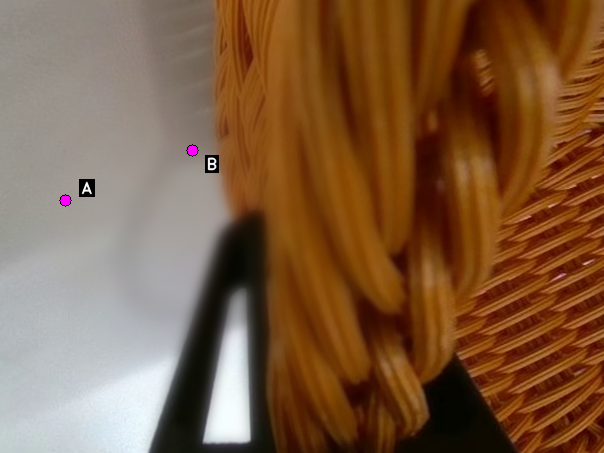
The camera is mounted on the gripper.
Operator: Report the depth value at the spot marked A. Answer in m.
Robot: The depth of the spot marked A is 0.163 m.
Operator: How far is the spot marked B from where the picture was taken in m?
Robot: The distance from the camera to the spot marked B comes out to 0.173 m.
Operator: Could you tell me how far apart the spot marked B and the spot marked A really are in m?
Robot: The spot marked B and the spot marked A are 0.035 m apart.
